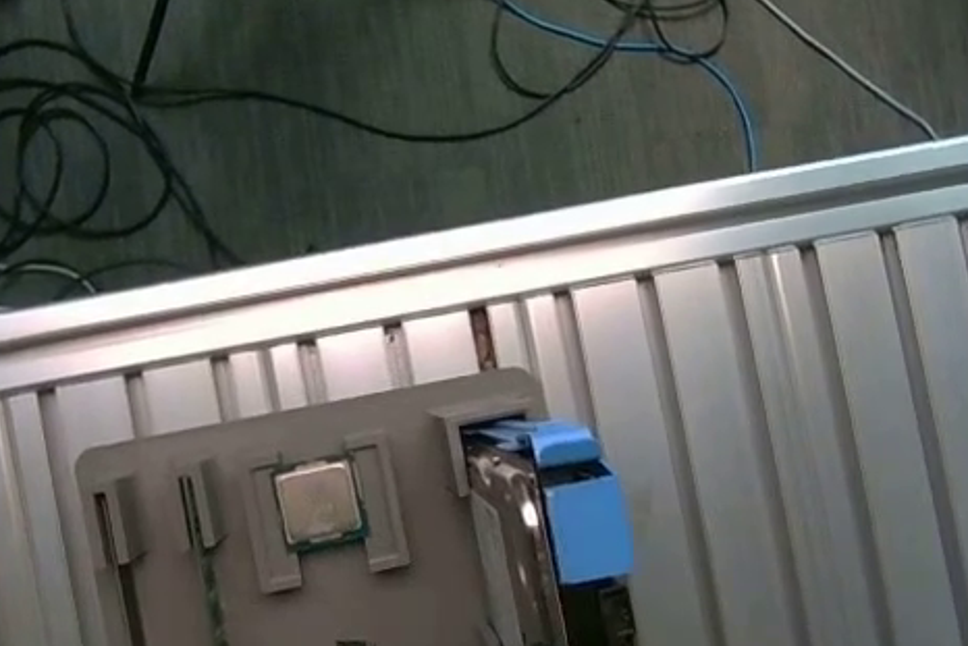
Q1. need width of the processor chip at <314, 493>
Answer in millimetres. Just the number.
A1. 32

